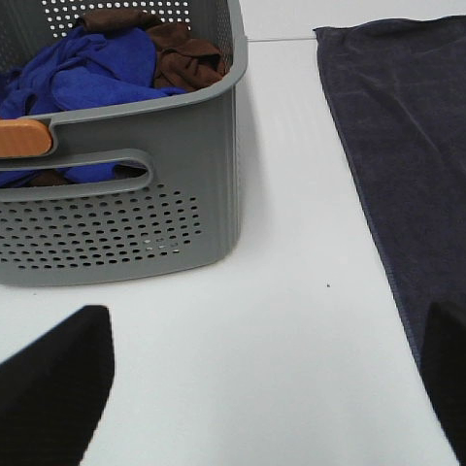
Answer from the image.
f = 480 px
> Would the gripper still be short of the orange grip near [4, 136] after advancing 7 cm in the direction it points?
yes
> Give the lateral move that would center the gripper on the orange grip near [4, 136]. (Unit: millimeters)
145 left
